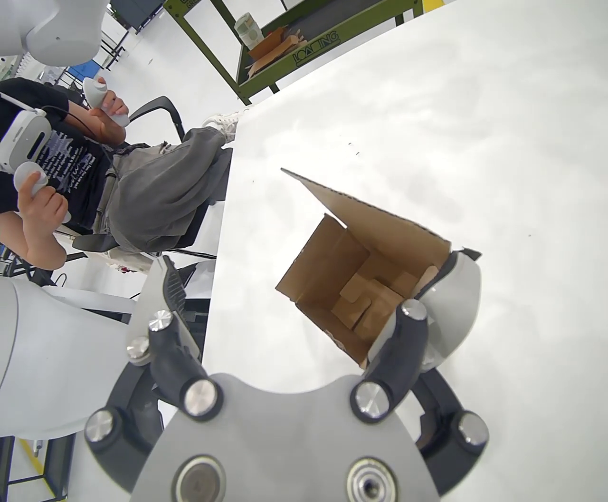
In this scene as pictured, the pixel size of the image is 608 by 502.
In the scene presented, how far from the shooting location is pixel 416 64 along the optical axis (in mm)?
284

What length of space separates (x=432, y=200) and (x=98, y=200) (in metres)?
0.822

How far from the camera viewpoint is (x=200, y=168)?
1.650ft

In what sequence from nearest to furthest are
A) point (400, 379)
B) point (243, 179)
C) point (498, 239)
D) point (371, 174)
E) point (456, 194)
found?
1. point (400, 379)
2. point (498, 239)
3. point (456, 194)
4. point (371, 174)
5. point (243, 179)

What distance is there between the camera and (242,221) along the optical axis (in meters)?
0.371

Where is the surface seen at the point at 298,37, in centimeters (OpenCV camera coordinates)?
(-1.2, -63.7, 69.4)

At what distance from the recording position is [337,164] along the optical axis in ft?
1.005

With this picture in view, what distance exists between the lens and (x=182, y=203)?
0.458 m

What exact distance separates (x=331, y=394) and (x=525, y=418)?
209 millimetres

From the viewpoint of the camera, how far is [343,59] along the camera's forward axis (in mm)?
358

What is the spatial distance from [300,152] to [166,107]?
0.632m

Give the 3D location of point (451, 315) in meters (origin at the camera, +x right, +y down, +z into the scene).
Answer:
(0.055, 0.029, 0.080)

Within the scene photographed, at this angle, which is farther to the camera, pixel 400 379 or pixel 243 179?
pixel 243 179

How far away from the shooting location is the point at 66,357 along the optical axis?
0.944 feet

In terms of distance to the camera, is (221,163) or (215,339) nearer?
(215,339)

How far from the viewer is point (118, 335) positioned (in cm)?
36.8

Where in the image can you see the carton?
(380, 237)

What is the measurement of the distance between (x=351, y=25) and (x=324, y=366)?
0.812 m
